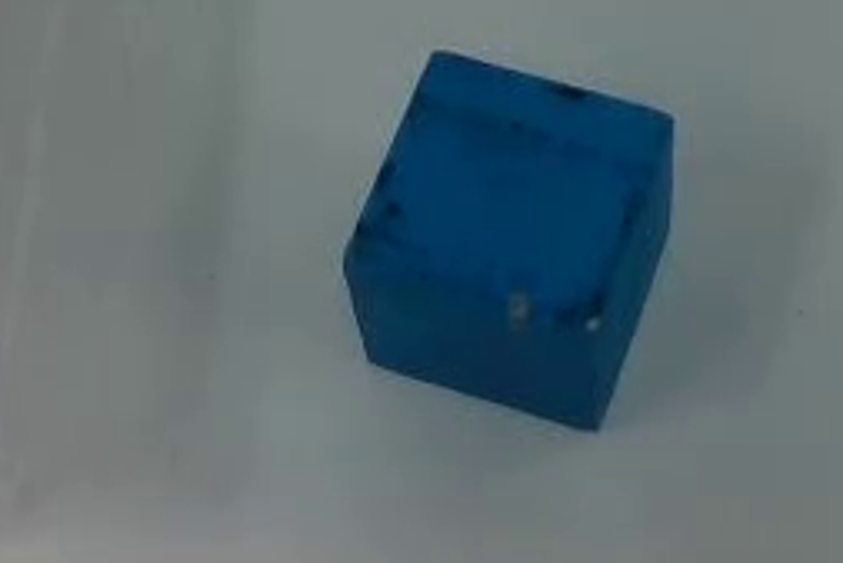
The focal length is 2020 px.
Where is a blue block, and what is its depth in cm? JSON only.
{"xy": [514, 241], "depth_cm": 37.3}
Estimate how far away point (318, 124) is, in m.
0.447
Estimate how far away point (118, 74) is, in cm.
45.4
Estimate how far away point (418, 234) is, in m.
0.375
